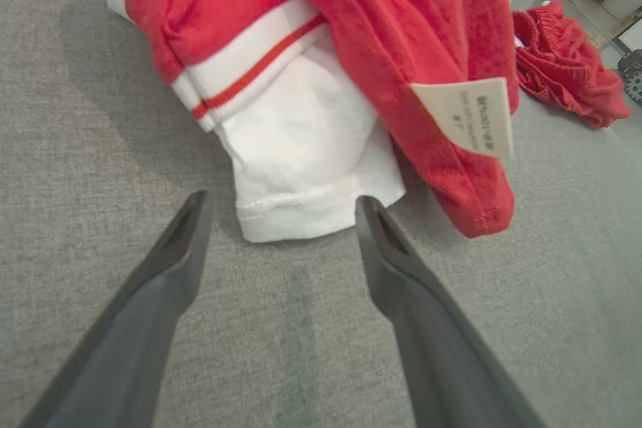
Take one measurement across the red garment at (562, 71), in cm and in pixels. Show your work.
True size ≈ 14.5 cm
Edge pixels: (516, 11), (605, 126)
Apparent size = √((605 − 516)² + (126 − 11)²) = 145 px
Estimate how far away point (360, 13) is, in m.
0.106
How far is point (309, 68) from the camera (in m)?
0.117
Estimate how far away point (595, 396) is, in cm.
17.2
